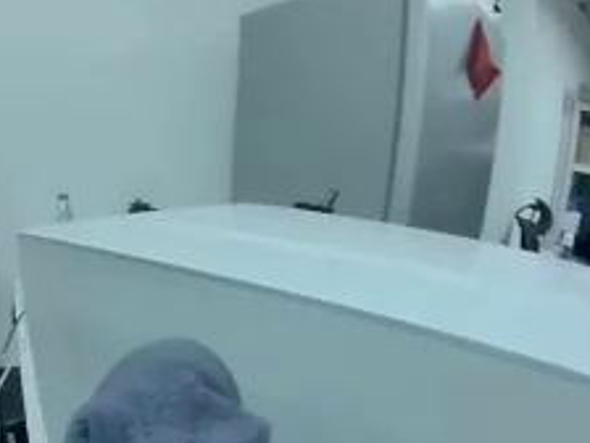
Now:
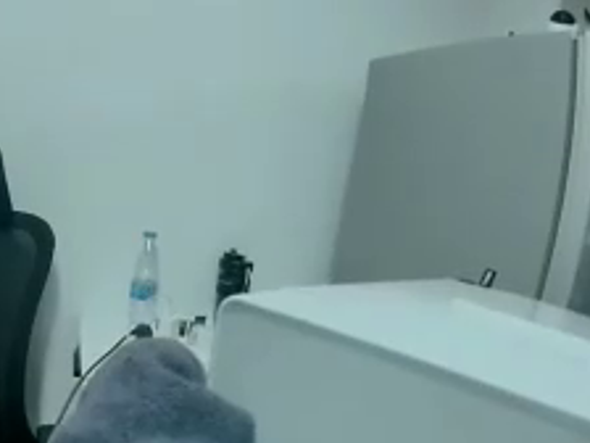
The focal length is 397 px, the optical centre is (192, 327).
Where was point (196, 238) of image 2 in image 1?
[104, 194]
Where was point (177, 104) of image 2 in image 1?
[71, 78]
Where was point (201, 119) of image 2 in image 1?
[94, 89]
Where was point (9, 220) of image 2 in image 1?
out of view
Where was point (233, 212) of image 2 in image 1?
[133, 166]
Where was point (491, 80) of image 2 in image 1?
[338, 25]
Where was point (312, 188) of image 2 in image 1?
[203, 136]
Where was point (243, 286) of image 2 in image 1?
hidden
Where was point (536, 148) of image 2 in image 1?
[376, 82]
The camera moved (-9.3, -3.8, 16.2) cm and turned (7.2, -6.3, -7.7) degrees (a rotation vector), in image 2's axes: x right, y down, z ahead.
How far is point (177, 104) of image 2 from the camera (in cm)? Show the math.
Match in image 1: (71, 78)
Lens distortion: too large to triangulate
Depth by eye ≈ 86.0 cm
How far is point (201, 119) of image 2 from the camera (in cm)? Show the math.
Match in image 1: (94, 89)
Lens distortion: too large to triangulate
Depth by eye ≈ 88.4 cm
